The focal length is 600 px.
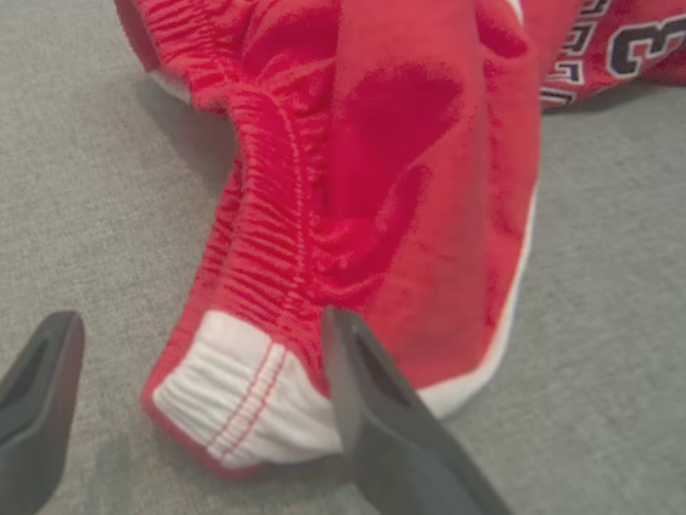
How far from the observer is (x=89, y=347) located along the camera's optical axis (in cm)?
13.6

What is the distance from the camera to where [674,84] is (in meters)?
0.248

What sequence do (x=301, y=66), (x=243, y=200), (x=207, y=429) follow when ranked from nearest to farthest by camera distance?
(x=207, y=429) < (x=243, y=200) < (x=301, y=66)

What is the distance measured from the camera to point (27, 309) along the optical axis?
14.0 centimetres

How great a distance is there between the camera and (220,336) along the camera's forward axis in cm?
11.4

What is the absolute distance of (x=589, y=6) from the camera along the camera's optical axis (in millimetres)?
208

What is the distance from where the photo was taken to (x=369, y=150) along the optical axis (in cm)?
13.5

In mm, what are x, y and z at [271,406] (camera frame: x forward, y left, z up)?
(113, 13, -28)

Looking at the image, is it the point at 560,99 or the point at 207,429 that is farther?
the point at 560,99

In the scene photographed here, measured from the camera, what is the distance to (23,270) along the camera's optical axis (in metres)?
0.148

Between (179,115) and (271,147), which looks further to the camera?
(179,115)

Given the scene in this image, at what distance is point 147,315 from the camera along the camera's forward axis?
0.473ft

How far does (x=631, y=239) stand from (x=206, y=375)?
5.25 inches

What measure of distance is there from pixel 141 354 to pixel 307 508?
0.051 m

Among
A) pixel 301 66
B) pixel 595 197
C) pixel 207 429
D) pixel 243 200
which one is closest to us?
pixel 207 429

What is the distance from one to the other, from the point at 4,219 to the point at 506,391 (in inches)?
5.62

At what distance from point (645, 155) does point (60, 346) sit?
194mm

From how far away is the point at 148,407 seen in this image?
113 millimetres

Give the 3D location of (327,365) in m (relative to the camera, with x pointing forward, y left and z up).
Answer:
(0.104, 0.003, -0.019)

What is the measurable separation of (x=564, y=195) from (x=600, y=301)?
39 mm

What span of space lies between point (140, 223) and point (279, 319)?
6.9 centimetres

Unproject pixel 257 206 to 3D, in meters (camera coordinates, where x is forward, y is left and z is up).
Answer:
(0.131, 0.019, 0.011)
